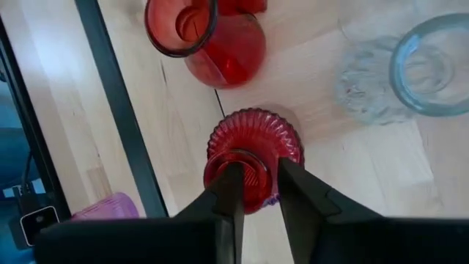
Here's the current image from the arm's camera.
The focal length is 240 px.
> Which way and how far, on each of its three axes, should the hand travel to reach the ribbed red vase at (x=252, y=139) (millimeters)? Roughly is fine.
1 left, 6 up and 23 forward
